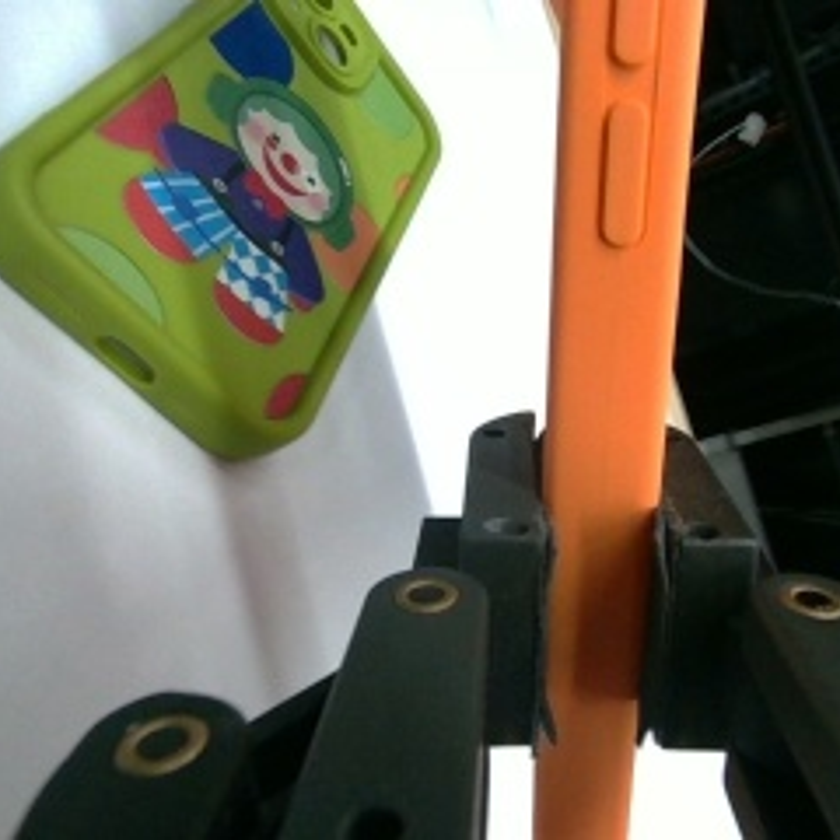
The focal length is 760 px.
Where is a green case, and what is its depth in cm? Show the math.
Position in the image: (194, 204)
Endpoints: (102, 76), (367, 304)
Size in the image = sqrt((367 - 102)**2 + (304 - 76)**2) = 350 px
Actual size ~ 7.4 cm
Depth = focal length * actual size / size in the image = 760 * 7.4 / 350 = 16.1 cm
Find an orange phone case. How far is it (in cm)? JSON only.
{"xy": [631, 40], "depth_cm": 6.8}
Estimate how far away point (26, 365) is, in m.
0.130
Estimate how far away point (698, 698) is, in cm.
7.7
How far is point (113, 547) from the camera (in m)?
0.134
